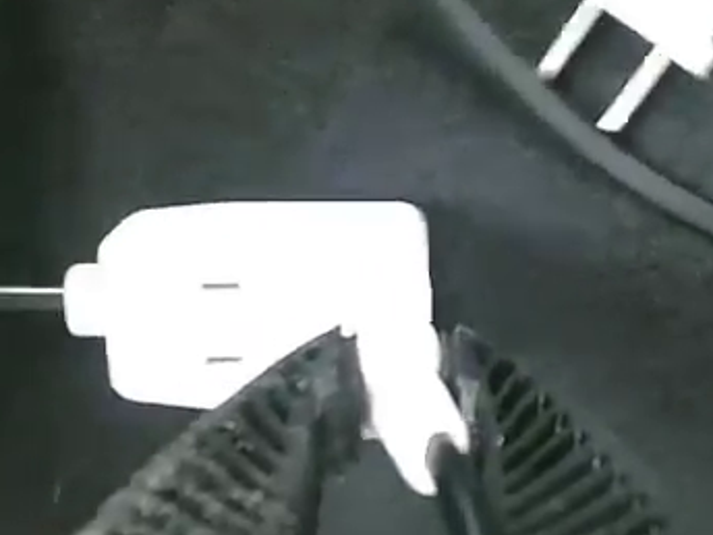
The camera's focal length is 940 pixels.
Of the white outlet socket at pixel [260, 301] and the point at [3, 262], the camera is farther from the point at [3, 262].
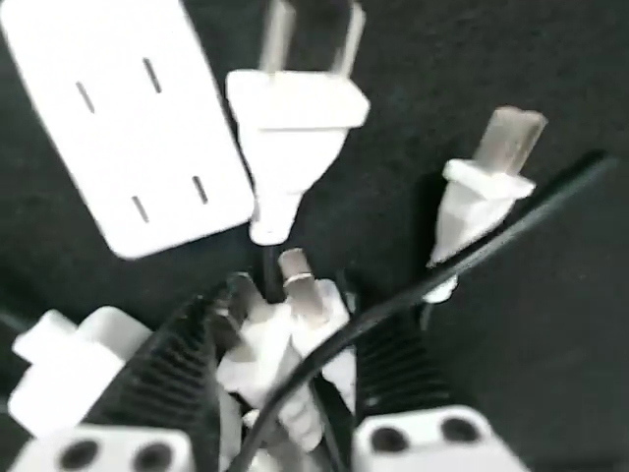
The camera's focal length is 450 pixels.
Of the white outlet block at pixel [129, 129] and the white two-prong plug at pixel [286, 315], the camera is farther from the white two-prong plug.
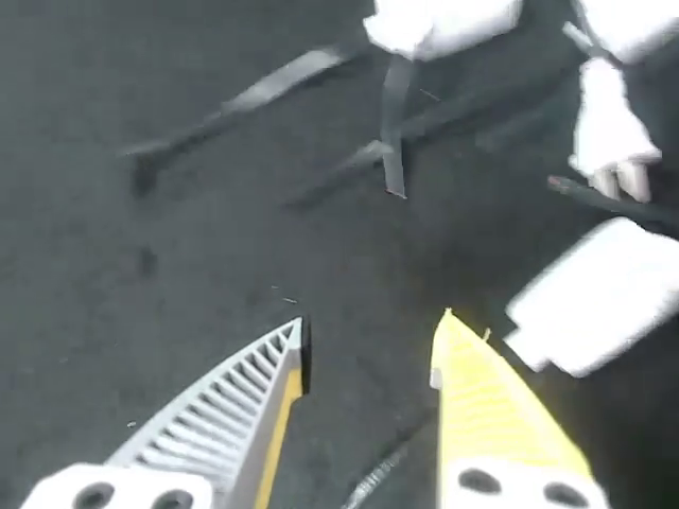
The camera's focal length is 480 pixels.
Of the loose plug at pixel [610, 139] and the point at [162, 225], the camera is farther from the point at [162, 225].
